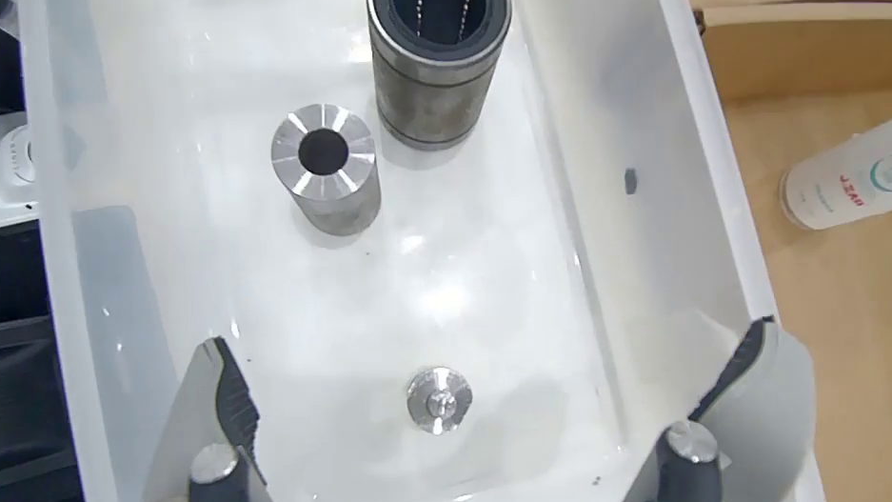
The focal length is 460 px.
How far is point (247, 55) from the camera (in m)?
0.22
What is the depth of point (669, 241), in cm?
16.7
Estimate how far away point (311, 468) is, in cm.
21.0
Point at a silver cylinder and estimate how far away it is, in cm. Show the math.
Position in the image: (439, 8)
Endpoints: (371, 48), (504, 37)
Span in pixels = sqrt((504 - 371)^2 + (48 - 37)^2) = 133 px
Real span: about 4.8 cm
Distance from the camera = focal length * real span / span in pixels = 460 * 4.8 / 133 = 16.6 cm
